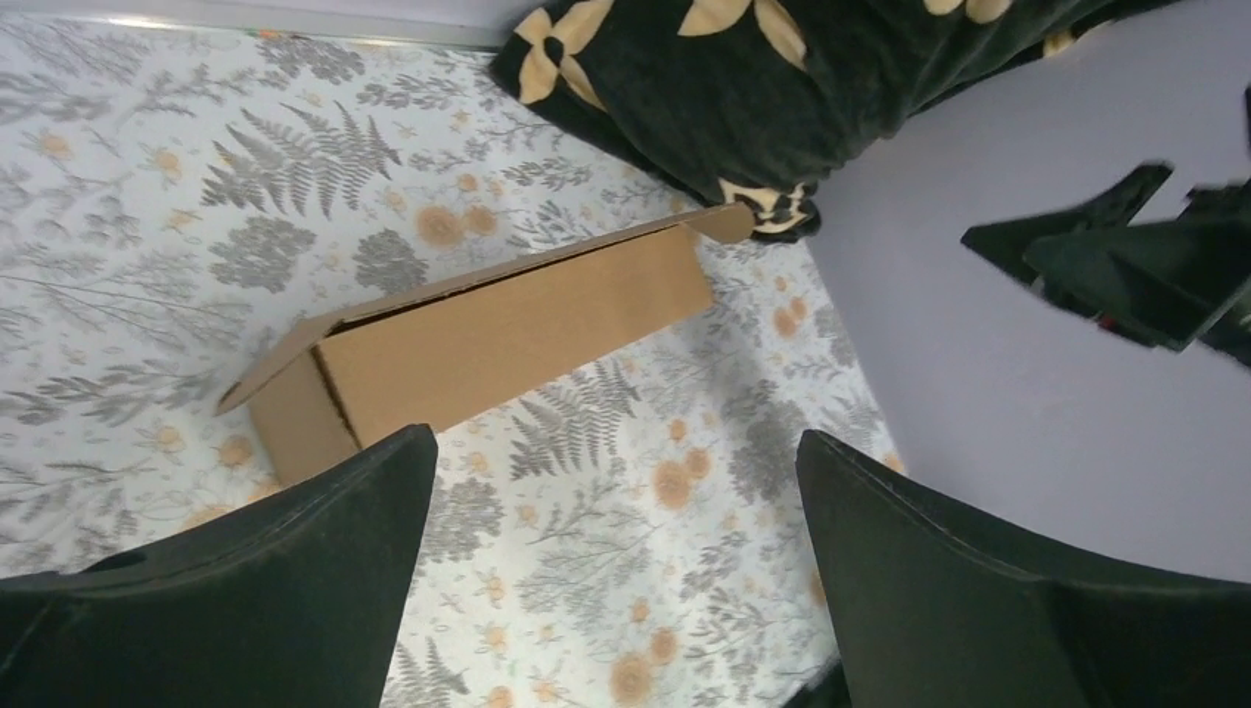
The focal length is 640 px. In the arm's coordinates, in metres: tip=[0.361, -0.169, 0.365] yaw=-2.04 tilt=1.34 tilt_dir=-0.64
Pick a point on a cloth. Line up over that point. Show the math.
Cloth: pixel (258, 177)
Going straight down, the gripper lands at: (314, 568)
Offset right in the picture ≈ -0.091 m
Offset up in the picture ≈ 0.272 m
Picture right, in the arm's axes = (cos(yaw), sin(yaw)) = (cos(-2.04), sin(-2.04)) = (-0.452, -0.892)
Picture up, in the arm's axes = (-sin(yaw), cos(yaw)) = (0.892, -0.452)
Move = offset right × picture right + offset up × picture up = -0.091 × (-0.452, -0.892) + 0.272 × (0.892, -0.452) = (0.284, -0.042) m
Goal = tip + move = (0.361, -0.169) + (0.284, -0.042) = (0.645, -0.211) m
Distance to move = √(0.284² + (-0.042)²) = 0.287 m
Lined up before moving (within 0.02 m)? 0.287 ≥ 0.02, so no
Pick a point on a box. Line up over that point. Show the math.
Box: pixel (428, 354)
Going straight down, the gripper lands at: (314, 568)
Offset right in the picture ≈ 0.000 m
Offset up in the picture ≈ 0.083 m
Picture right, in the arm's axes = (cos(yaw), sin(yaw)) = (cos(-2.04), sin(-2.04)) = (-0.452, -0.892)
Picture up, in the arm's axes = (-sin(yaw), cos(yaw)) = (0.892, -0.452)
Move = offset right × picture right + offset up × picture up = 0.000 × (-0.452, -0.892) + 0.083 × (0.892, -0.452) = (0.074, -0.038) m
Goal = tip + move = (0.361, -0.169) + (0.074, -0.038) = (0.435, -0.207) m
Distance to move = √(0.074² + (-0.038)²) = 0.083 m
Lined up before moving (within 0.02 m)? 0.083 ≥ 0.02, so no
